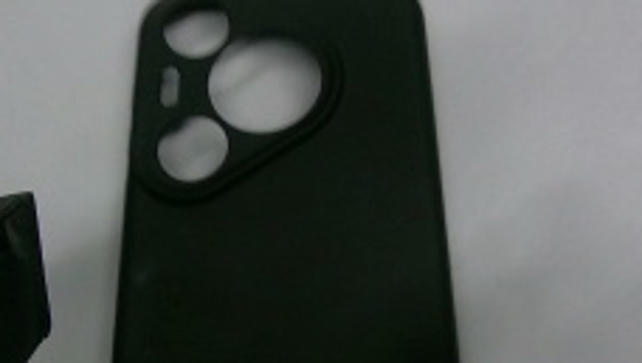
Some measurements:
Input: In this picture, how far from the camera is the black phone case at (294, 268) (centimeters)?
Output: 13.9 centimeters from the camera.
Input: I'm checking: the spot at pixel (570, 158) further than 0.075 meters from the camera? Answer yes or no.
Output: yes
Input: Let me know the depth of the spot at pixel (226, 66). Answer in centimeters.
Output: Around 17.2 centimeters.
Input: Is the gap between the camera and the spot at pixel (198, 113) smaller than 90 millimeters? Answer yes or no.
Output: no
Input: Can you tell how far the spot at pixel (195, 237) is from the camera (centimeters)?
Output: About 14.4 centimeters.
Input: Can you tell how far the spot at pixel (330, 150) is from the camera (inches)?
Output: Maybe 5.9 inches.
